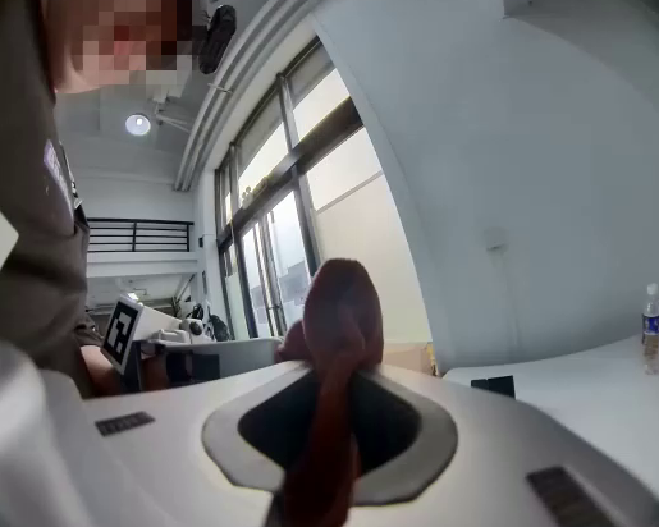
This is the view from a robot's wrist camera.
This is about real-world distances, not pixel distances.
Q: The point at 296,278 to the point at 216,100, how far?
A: ~344 centimeters
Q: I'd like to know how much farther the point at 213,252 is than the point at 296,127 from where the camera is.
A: ~134 centimeters
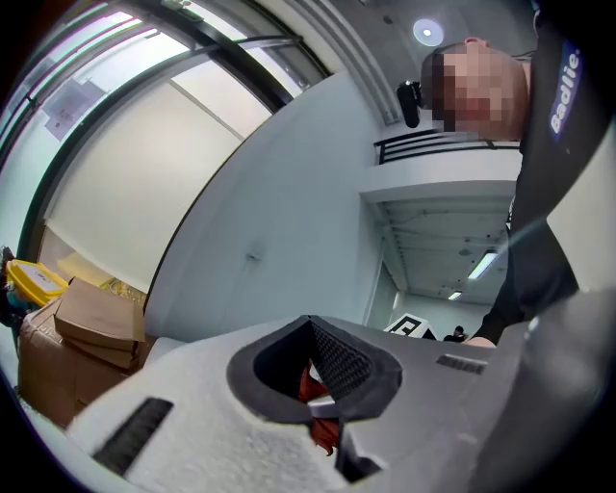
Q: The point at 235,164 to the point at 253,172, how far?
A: ~10 centimeters
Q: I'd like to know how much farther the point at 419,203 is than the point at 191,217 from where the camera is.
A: ~117 centimeters
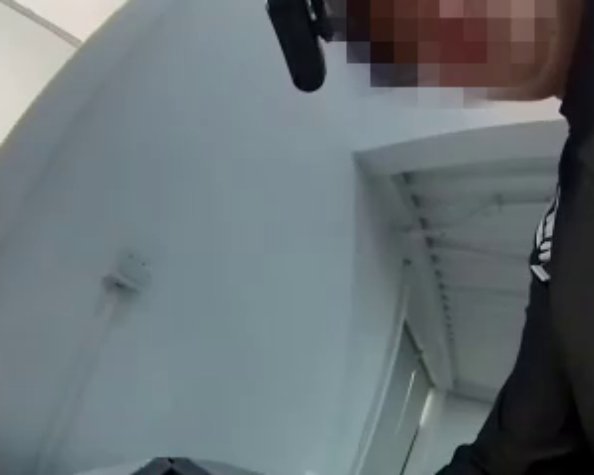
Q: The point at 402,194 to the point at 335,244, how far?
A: ~81 centimeters
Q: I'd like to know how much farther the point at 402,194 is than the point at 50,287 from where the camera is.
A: ~157 centimeters
